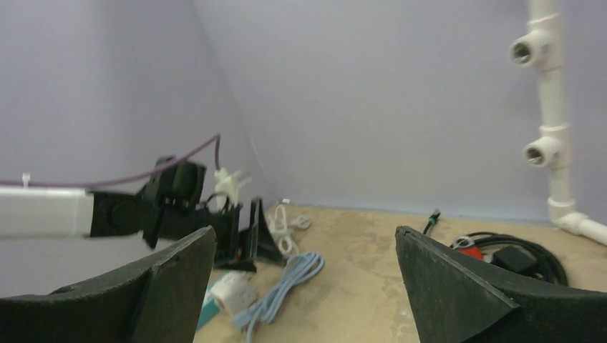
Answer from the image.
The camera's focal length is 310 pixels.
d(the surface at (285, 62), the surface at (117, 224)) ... 20.2 inches.
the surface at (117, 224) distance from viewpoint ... 14.3 inches.
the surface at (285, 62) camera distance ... 28.5 inches.
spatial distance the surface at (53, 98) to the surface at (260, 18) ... 18.0 inches.
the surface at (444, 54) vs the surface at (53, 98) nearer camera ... The surface at (444, 54).
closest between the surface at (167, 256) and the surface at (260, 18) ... The surface at (167, 256).
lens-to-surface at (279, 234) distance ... 29.9 inches.
